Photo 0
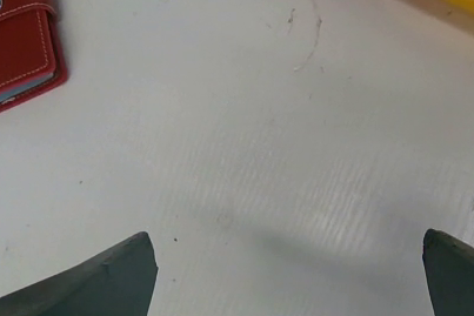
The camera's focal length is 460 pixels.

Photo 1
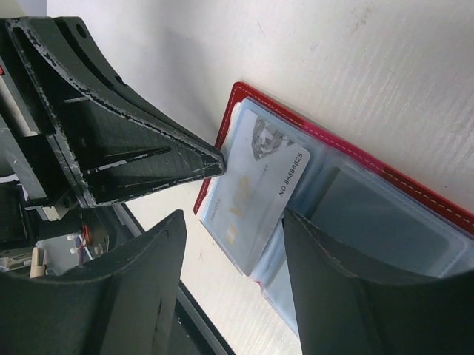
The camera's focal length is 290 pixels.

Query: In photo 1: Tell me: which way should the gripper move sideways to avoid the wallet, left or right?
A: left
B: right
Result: A
